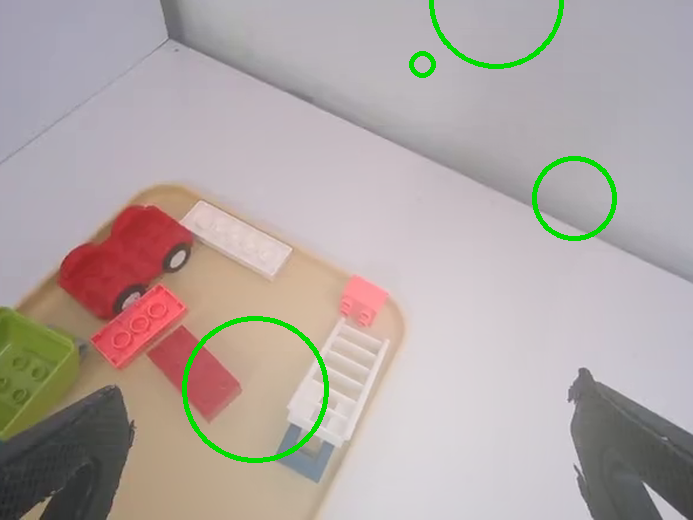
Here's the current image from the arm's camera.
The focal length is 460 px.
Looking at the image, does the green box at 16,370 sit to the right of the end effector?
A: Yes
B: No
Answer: B
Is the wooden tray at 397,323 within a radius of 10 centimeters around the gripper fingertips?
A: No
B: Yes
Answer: A
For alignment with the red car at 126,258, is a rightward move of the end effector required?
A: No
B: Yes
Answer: A
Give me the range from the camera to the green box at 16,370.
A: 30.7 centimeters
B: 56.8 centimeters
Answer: A
